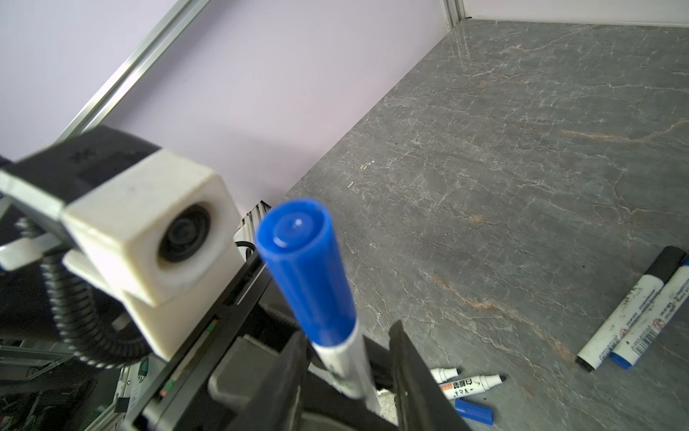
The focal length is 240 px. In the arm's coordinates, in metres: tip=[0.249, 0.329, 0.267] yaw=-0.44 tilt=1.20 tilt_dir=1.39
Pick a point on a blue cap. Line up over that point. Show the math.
Blue cap: at (470, 410)
Spot straight below the gripper: (366, 351)
Gap right in the image ≈ -0.005 m, after correcting for the viewing angle (in raw pixels, the point is right of the landing spot)
Gap up in the image ≈ -0.022 m
Image right, in the arm's axes = (cos(yaw), sin(yaw)) = (cos(-0.44), sin(-0.44)) = (0.905, -0.426)
Image up, in the arm's axes = (-sin(yaw), cos(yaw)) = (0.426, 0.905)
Move = gap right * image right + gap up * image up = -0.005 * (0.905, -0.426) + (-0.022) * (0.426, 0.905) = (-0.014, -0.018) m
New position = tip + move = (0.249, 0.329) + (-0.014, -0.018) = (0.235, 0.311) m
Distance to move = sqrt((-0.014)^2 + (-0.018)^2) = 0.023 m
Lined up before the move (within 0.02 m)? 0.023 >= 0.02, so no
